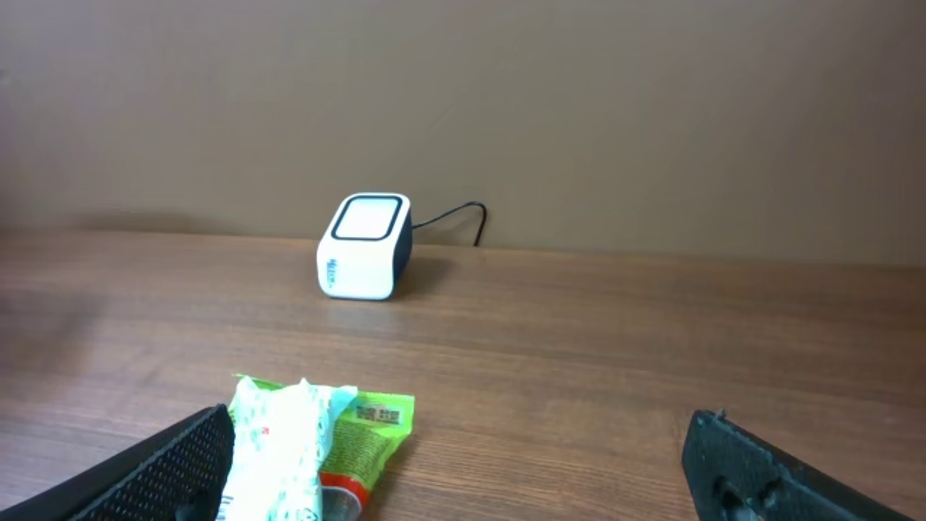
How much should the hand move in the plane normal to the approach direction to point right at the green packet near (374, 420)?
Left: 6.0 cm / down: 16.6 cm
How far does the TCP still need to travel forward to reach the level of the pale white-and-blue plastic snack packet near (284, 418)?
14.8 cm
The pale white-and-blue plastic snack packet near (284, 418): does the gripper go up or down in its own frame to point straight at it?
Down
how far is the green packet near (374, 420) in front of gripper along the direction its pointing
17.7 cm
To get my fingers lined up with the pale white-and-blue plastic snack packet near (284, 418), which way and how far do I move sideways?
Left: 10.8 cm
